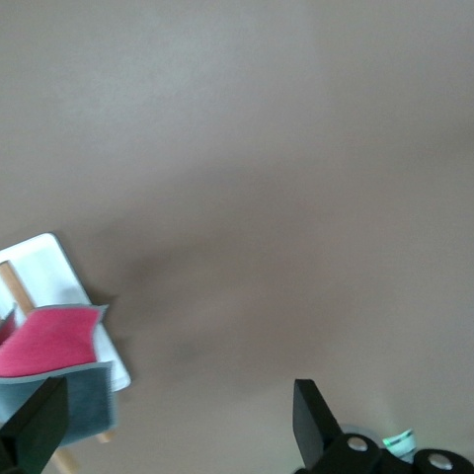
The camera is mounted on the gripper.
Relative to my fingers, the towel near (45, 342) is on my left.
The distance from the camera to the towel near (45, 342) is 14.5 inches.
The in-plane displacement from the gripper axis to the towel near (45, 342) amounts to 5.8 inches to the left and 2.1 inches down.
